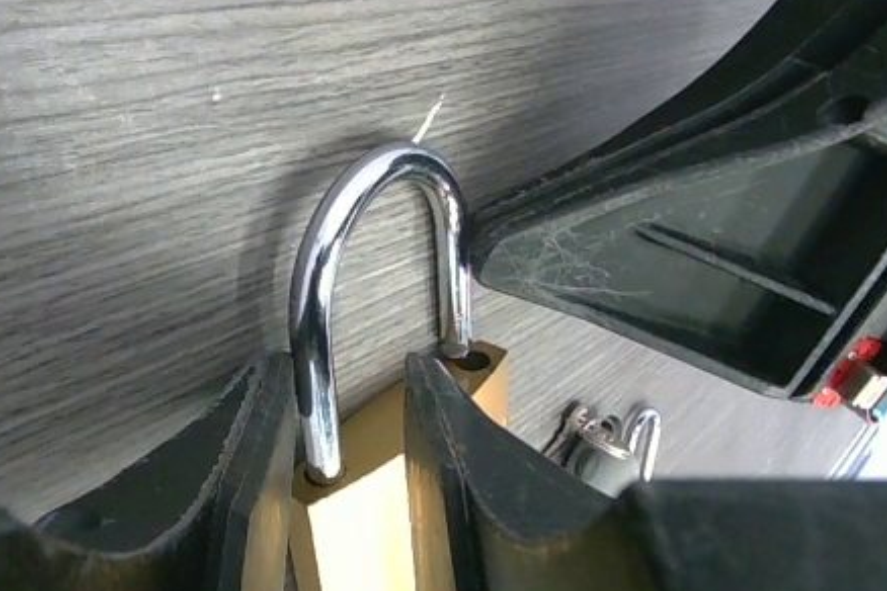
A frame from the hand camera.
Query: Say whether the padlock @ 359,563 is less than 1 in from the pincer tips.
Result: no
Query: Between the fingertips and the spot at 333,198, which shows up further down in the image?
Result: the fingertips
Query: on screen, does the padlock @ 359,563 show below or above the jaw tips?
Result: below
